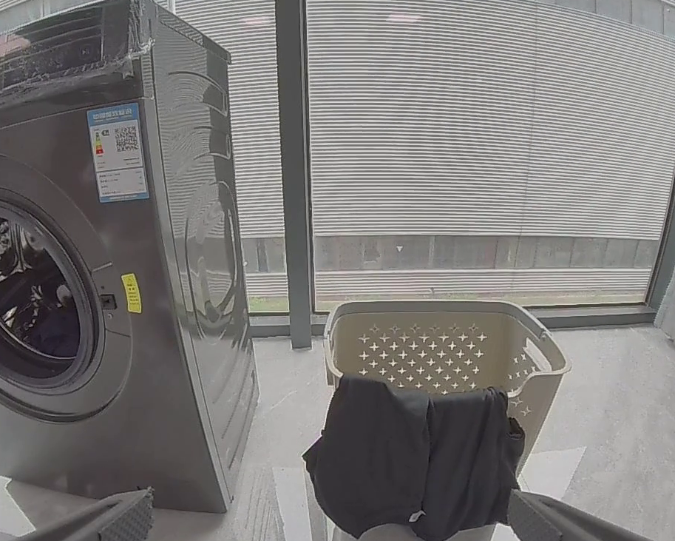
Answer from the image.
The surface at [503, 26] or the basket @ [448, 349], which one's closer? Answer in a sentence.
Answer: In this photo, of the basket @ [448, 349] and the surface at [503, 26], the one closer to the camera is the basket @ [448, 349].
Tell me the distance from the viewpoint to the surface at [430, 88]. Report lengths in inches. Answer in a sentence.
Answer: From the lens, the surface at [430, 88] is about 42.8 in away.
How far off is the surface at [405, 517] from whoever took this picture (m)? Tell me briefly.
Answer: The surface at [405, 517] is at a depth of 0.531 m.
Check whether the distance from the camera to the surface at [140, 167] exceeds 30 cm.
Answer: Yes
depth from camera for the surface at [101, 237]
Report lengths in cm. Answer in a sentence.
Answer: Looking through the camera, the surface at [101, 237] is about 42.8 cm away.
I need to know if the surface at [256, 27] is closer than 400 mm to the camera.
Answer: No
